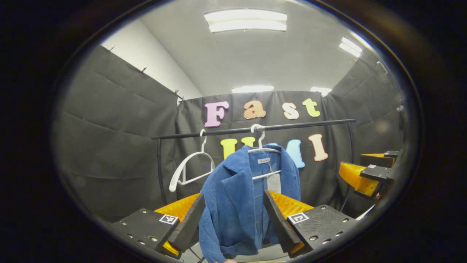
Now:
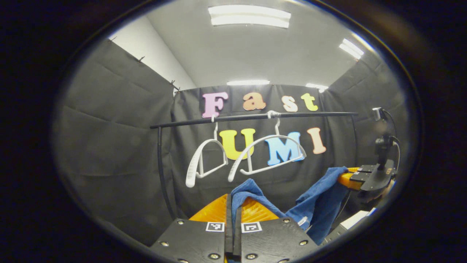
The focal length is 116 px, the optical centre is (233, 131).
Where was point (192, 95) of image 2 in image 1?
[194, 105]
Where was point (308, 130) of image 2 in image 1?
[309, 137]
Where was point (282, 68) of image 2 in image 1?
[285, 73]
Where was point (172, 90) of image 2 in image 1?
[176, 100]
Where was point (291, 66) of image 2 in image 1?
[293, 70]
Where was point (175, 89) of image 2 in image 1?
[179, 98]
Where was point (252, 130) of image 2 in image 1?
[252, 139]
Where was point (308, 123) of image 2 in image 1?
[309, 129]
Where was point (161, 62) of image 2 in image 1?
[165, 71]
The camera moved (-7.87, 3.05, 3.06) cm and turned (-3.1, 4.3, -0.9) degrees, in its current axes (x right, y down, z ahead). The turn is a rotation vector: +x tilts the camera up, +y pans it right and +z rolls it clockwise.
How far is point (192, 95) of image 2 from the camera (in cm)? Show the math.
Match in image 1: (194, 105)
Lens distortion: too large to triangulate
Depth ≈ 124.0 cm
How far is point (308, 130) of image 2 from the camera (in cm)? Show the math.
Match in image 1: (309, 137)
Lens distortion: too large to triangulate
Depth ≈ 92.7 cm
